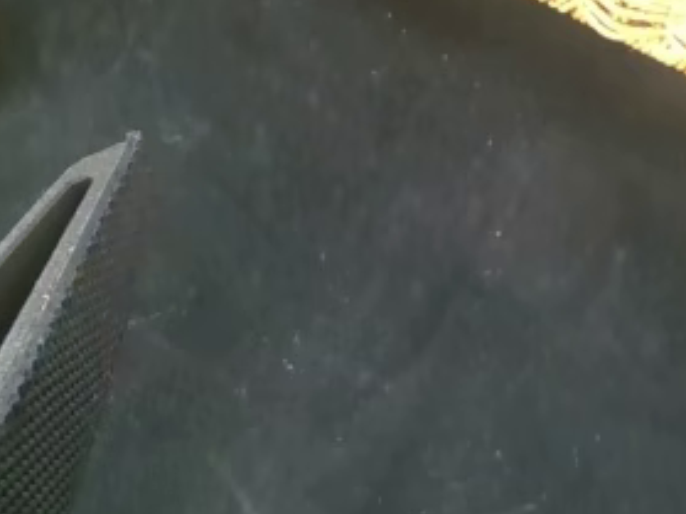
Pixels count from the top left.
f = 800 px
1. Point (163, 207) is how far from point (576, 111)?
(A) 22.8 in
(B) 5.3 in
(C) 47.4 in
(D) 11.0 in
(B) 5.3 in
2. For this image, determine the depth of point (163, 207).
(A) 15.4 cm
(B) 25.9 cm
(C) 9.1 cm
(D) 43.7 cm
(B) 25.9 cm
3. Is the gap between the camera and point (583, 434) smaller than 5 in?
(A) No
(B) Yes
(A) No
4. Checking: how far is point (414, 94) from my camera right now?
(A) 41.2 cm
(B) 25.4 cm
(B) 25.4 cm
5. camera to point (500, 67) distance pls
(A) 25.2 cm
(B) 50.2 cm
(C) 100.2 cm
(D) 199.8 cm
(A) 25.2 cm
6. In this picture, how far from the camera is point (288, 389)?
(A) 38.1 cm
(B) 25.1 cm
(B) 25.1 cm
